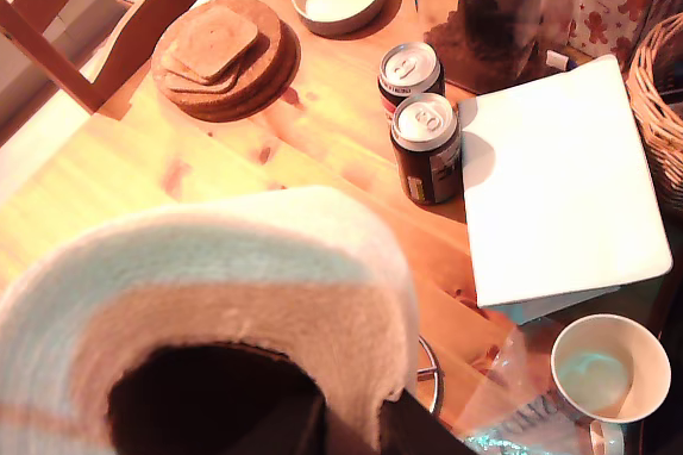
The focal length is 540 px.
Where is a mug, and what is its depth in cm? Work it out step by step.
Pixel: (611, 368)
Edges: (572, 406), (665, 355)
Size in the image = √((665 - 572)² + (406 - 355)²) = 106 px
Real size ≈ 8.6 cm
Depth = focal length × real size / size in the image = 540 × 8.6 / 106 = 43.8 cm
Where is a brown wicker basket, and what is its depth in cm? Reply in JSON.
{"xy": [680, 156], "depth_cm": 43.5}
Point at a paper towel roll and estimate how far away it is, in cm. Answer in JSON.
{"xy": [296, 273], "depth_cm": 10.4}
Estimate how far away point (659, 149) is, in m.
0.45
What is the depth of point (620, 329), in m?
0.42
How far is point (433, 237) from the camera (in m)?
0.57
